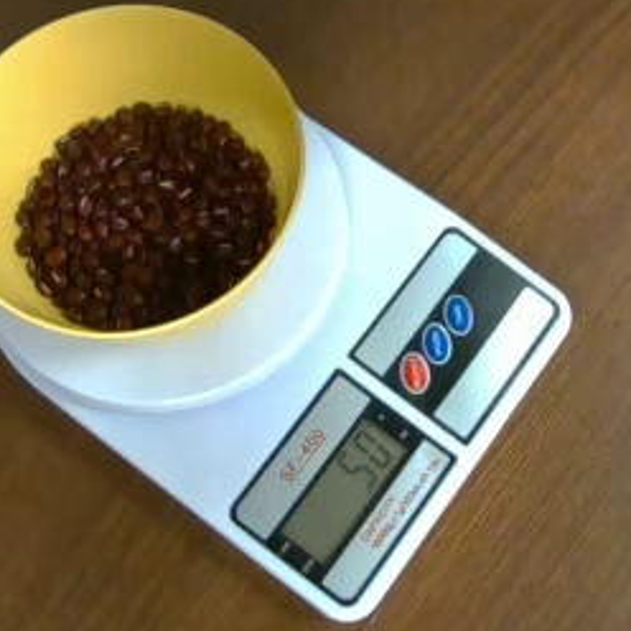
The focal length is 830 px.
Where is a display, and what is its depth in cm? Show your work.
Location: (362, 469)
Opposite edges: (300, 548), (388, 433)
Apparent size = sqrt((388 - 300)^2 + (548 - 433)^2) = 145 px
Actual size ≈ 5.3 cm
Distance = focal length * actual size / apparent size = 830 * 5.3 / 145 = 30.3 cm
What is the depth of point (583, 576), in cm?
31.1
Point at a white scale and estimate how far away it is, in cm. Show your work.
Location: (311, 410)
Opposite edges: (156, 482), (394, 174)
Apparent size = sqrt((394 - 156)^2 + (482 - 174)^2) = 389 px
Actual size ≈ 15.2 cm
Distance = focal length * actual size / apparent size = 830 * 15.2 / 389 = 32.4 cm
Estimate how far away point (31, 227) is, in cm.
30.0
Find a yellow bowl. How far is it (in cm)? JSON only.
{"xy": [125, 54], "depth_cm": 29.9}
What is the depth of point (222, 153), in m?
0.308
